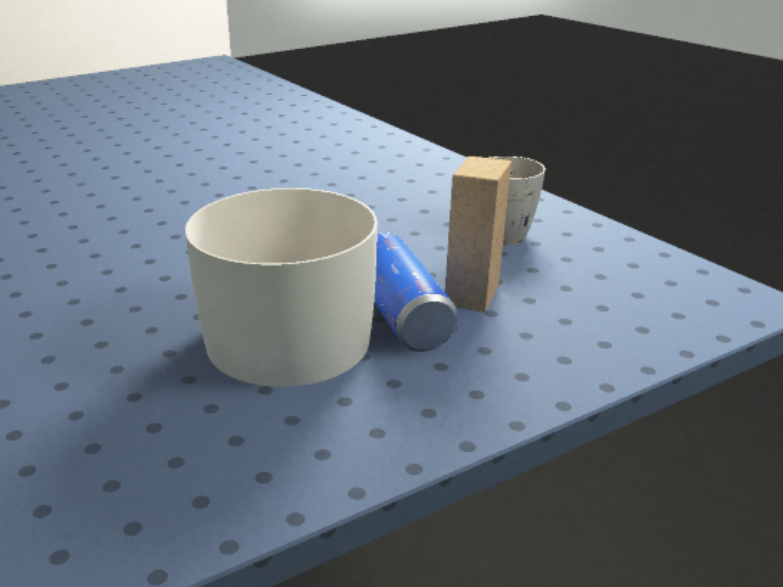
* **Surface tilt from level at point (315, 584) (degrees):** 0 deg
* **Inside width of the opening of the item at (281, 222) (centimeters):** 14.6 centimeters
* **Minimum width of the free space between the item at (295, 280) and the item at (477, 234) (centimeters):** 7.6 centimeters
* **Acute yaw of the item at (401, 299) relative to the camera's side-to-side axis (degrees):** 72 deg
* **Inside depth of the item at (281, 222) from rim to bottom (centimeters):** 10.5 centimeters
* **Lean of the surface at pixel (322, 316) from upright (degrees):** 2 deg
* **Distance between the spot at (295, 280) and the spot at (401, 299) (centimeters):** 11.2 centimeters
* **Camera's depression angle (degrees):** 28 deg
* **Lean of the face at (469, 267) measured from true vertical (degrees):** 0 deg
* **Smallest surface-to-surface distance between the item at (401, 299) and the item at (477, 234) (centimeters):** 1.6 centimeters
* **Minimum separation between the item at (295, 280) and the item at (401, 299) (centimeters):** 0.8 centimeters
